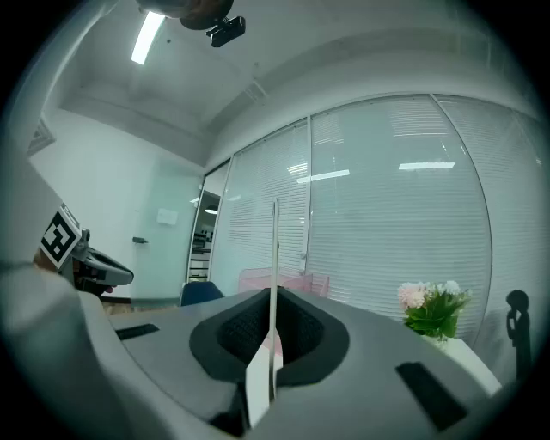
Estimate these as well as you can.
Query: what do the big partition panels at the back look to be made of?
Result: Glass, with blinds
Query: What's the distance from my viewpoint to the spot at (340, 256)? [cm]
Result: 64
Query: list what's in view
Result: Gripper parts, a black and white marker, flowers with green leaves, a door, glass partitions with blinds, a dark blue chair and ceiling lights.
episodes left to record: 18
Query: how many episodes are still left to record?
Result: There are 18 episodes left to record.
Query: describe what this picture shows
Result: A fisheye wrist-cam view of an office-like room, with gripper parts in the foreground and glass partitions with blinds behind.
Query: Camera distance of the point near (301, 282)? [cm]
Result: 57
